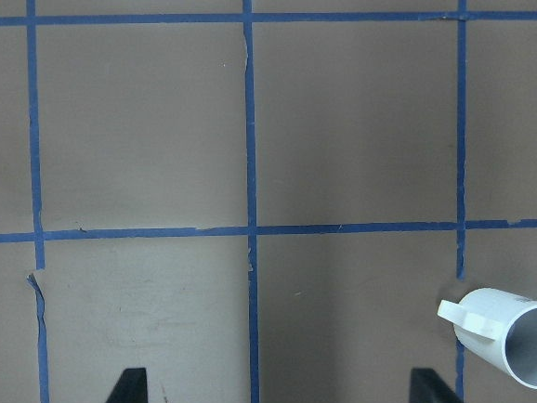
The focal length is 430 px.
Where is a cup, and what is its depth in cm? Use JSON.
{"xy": [494, 320], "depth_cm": 41.4}
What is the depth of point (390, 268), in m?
0.49
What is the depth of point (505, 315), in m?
0.41
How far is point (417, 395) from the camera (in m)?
0.14
